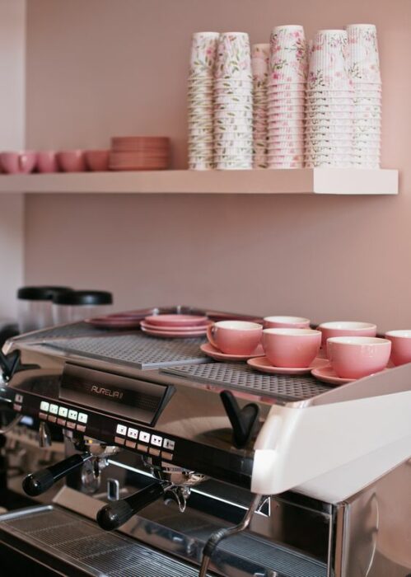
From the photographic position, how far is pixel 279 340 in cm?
117

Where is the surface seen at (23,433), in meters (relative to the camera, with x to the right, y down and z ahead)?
(-0.37, 0.30, 1.74)

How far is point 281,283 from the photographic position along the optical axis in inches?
70.1

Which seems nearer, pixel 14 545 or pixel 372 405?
pixel 372 405

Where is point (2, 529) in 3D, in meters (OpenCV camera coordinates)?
(-0.33, 0.40, 1.40)

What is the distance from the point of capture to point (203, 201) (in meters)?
1.93

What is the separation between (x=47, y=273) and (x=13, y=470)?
29.3 inches

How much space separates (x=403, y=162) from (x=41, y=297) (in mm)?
921

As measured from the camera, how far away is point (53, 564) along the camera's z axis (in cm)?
128

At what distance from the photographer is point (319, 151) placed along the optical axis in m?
1.43

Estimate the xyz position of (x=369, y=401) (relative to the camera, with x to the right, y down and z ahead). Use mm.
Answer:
(211, 146, 1092)

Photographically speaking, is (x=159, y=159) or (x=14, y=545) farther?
(x=159, y=159)

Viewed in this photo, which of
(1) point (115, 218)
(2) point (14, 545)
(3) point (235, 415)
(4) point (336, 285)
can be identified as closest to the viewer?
(3) point (235, 415)

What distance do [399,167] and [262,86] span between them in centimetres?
29

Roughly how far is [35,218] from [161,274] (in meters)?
0.54

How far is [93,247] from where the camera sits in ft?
7.32

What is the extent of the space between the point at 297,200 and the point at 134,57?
2.02 ft

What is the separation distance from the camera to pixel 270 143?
1487 millimetres

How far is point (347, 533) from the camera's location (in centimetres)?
108

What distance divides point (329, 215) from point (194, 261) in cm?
40

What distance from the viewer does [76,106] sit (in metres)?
2.23

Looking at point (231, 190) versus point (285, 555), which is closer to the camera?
point (285, 555)

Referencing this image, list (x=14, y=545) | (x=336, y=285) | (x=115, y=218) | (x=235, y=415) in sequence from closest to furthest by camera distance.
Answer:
(x=235, y=415)
(x=14, y=545)
(x=336, y=285)
(x=115, y=218)
